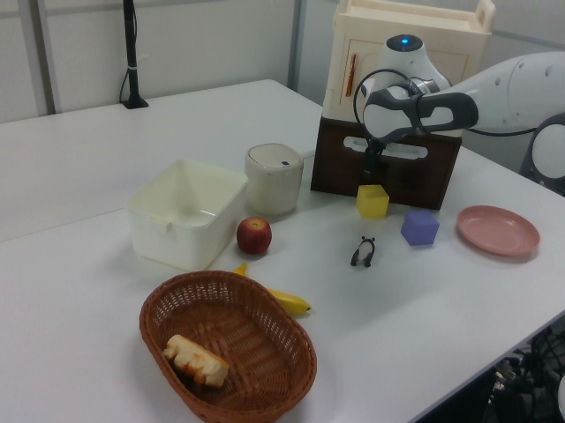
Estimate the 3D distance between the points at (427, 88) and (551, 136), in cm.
35.7
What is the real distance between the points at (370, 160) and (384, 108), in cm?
25.0
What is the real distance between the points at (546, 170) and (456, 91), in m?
0.224
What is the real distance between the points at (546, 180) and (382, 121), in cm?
34.9
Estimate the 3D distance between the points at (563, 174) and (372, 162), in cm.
56.9
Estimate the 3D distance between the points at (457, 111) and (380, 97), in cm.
17.4
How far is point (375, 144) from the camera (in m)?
1.203
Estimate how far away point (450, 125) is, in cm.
86.9
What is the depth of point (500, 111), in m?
0.810
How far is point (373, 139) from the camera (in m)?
1.200
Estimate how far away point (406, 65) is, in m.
1.015
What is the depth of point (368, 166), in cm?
122.3
